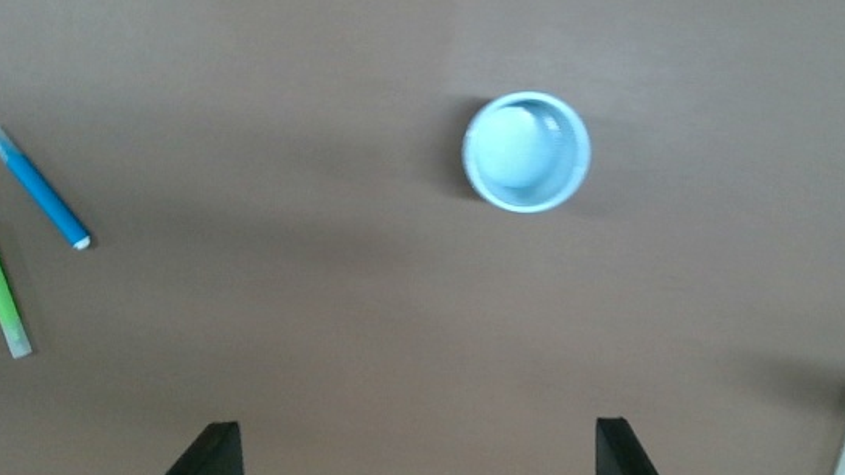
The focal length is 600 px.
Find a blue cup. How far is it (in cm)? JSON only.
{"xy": [525, 148], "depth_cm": 53.0}
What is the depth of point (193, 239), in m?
0.554
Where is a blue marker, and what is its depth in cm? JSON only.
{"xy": [31, 180], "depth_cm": 53.1}
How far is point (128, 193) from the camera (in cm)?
54.6
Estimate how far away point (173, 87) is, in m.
0.529
